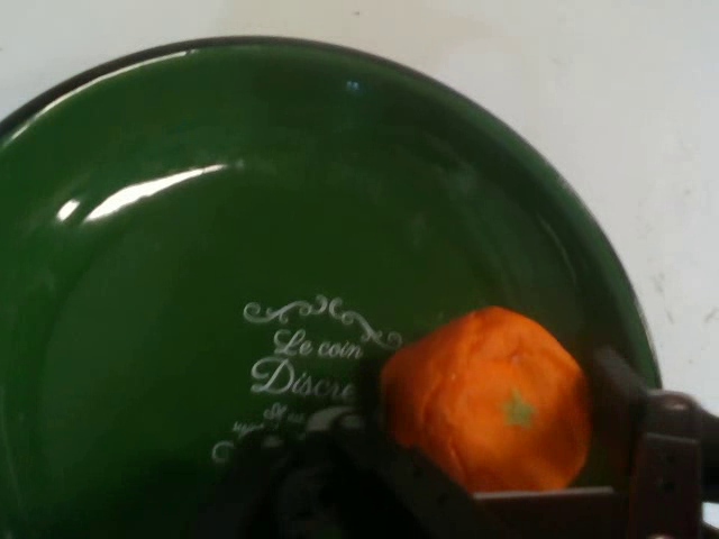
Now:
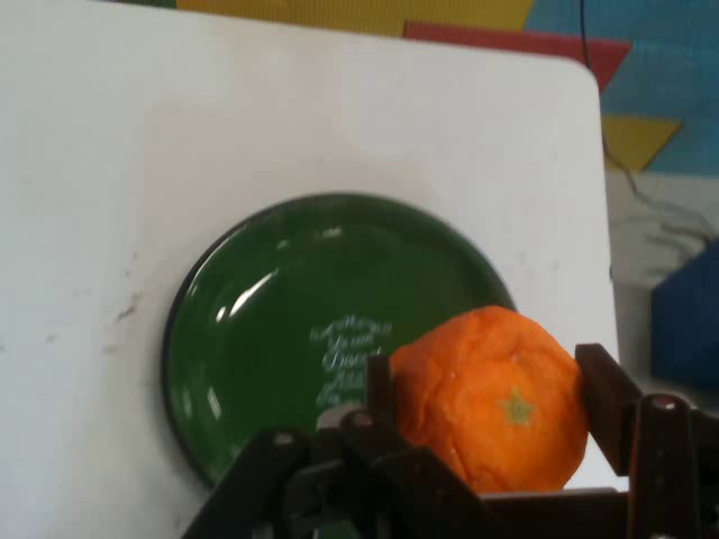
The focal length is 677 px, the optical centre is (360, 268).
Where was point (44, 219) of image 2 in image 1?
out of view
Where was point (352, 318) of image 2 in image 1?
[335, 300]
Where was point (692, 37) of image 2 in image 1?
out of view
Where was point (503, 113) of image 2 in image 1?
[663, 48]
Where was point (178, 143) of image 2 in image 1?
out of view
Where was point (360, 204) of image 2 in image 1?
[410, 91]
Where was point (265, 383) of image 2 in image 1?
[121, 381]
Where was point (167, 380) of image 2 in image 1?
out of view
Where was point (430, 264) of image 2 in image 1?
[507, 243]
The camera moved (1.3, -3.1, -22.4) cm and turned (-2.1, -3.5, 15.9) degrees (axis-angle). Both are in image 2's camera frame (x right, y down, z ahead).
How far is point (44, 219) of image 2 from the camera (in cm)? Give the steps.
In image 1: out of view, so can't triangulate
Depth ≈ 45.9 cm
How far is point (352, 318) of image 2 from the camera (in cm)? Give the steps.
In image 1: (335, 300)
Lens distortion: small
Without the rotation = (335, 300) rotated by (2.1, 3.5, -15.9) degrees = (382, 275)
Disparity in y = 275 - 318 = -43 px
Pixels from centre = 275 - 268 = 7 px
Depth = (focal length * move down - pixels from centre * move ahead) / disparity = (677 * (-3.1) - 7 * (-22.4)) / (-43) = (-2098.7 - (-156.8)) / (-43) = -1941.9 / (-43) = 45.2 cm
